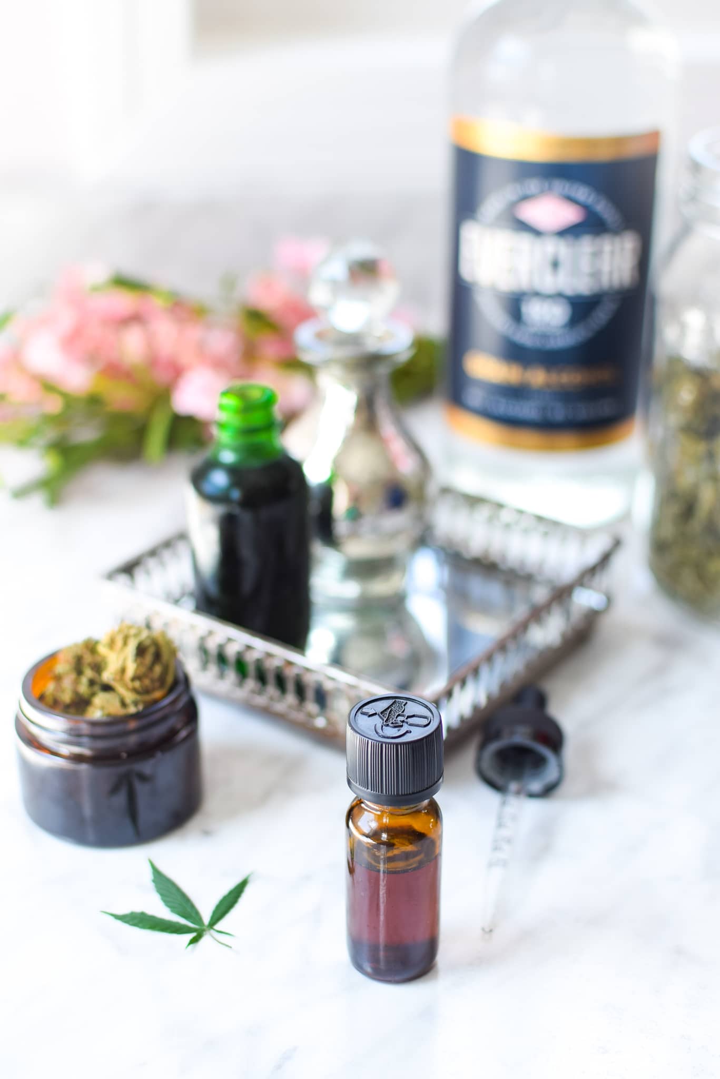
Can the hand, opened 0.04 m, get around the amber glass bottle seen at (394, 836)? Yes.
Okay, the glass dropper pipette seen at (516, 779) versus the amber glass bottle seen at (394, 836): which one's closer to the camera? The amber glass bottle.
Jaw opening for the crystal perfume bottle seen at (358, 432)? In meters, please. 0.042 m.
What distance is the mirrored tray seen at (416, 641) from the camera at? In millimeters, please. 651 mm.
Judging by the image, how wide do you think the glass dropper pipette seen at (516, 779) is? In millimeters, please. 24 mm.
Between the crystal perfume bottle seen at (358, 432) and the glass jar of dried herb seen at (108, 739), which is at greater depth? The crystal perfume bottle.
